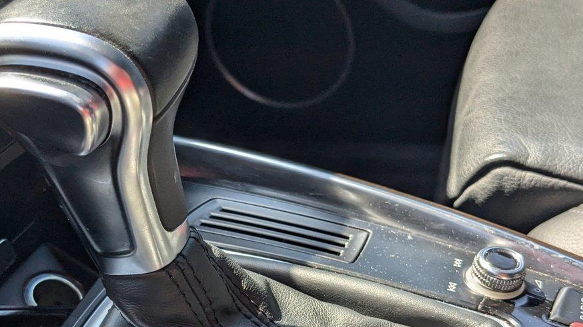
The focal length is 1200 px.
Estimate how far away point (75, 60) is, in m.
0.329
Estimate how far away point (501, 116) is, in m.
0.594
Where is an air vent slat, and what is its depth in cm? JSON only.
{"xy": [279, 232], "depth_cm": 50.7}
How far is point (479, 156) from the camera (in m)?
0.575
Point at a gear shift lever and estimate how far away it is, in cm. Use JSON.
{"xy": [189, 287], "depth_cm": 40.5}
